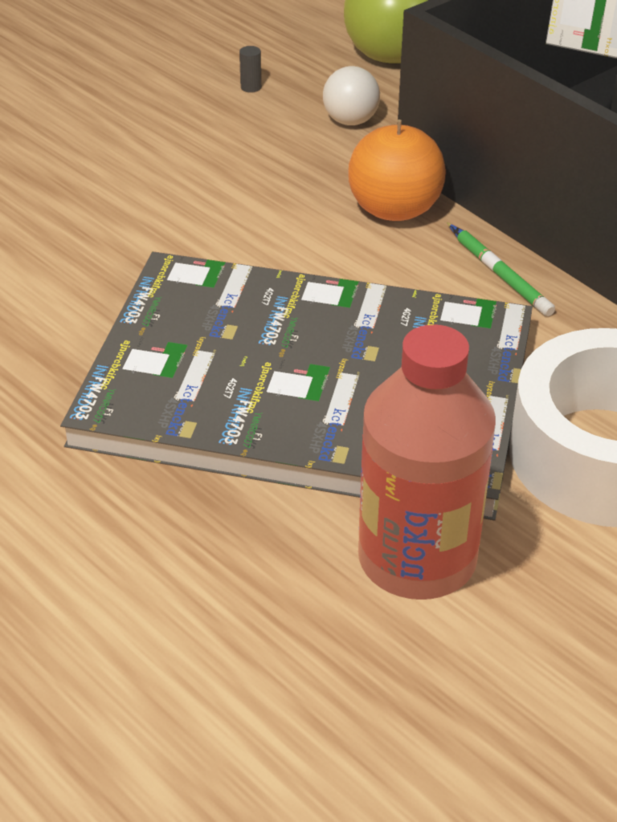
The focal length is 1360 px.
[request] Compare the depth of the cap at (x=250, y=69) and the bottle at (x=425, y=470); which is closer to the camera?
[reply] bottle
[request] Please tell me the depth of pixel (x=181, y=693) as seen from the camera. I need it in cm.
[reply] 65.0
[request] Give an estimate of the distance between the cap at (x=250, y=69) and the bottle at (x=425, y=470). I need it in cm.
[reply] 51.6
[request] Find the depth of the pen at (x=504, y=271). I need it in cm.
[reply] 88.0
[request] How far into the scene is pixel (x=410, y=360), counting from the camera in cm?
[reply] 61.1
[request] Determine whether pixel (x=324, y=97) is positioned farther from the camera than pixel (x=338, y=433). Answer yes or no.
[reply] Yes.
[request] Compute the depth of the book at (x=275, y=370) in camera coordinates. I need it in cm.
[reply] 79.5
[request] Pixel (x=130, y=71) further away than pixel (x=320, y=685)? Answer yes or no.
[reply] Yes.
